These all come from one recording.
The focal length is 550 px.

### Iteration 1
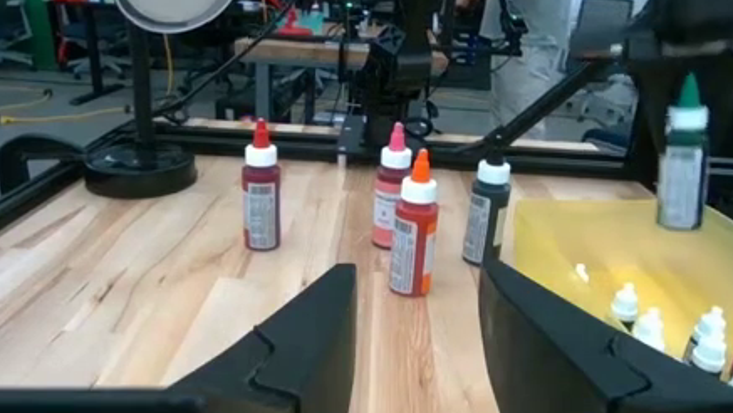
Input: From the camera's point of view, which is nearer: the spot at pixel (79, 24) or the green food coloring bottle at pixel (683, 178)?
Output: the green food coloring bottle at pixel (683, 178)
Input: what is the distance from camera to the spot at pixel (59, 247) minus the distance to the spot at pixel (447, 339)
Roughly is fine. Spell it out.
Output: nine centimetres
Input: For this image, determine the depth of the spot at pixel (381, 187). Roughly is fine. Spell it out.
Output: fifty centimetres
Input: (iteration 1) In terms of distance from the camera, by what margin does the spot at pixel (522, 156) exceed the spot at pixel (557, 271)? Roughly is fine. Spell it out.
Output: forty centimetres
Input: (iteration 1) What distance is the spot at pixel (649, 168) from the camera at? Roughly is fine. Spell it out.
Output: seventy-six centimetres

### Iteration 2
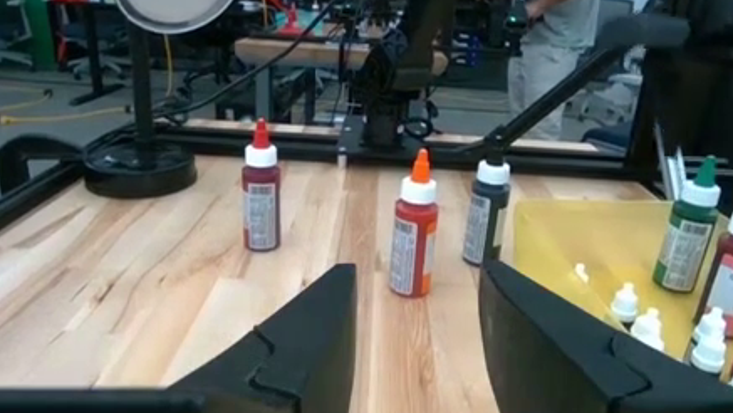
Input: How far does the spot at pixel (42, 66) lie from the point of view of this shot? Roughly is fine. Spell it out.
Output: three hundred ninety centimetres

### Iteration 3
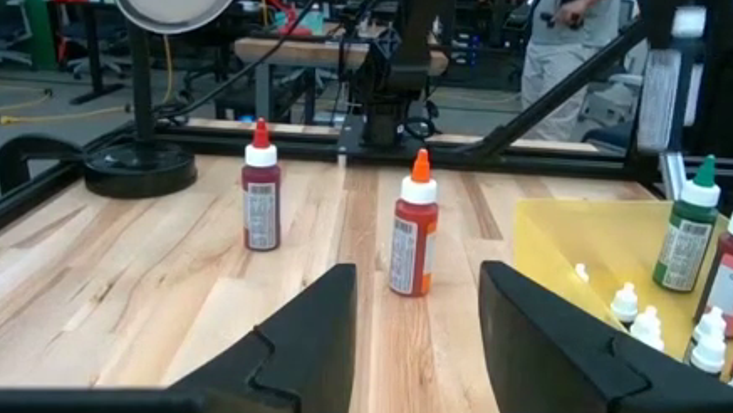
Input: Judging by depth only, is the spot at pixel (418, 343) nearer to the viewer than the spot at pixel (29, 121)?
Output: yes
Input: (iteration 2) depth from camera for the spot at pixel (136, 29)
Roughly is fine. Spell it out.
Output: fifty-five centimetres
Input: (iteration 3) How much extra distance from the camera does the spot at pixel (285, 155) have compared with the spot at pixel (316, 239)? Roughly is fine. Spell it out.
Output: twenty-two centimetres
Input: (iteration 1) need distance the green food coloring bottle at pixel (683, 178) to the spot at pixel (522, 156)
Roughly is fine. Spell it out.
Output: thirty-eight centimetres
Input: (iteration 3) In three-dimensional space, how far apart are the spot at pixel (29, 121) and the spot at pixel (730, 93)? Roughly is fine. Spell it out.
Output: three hundred forty-four centimetres
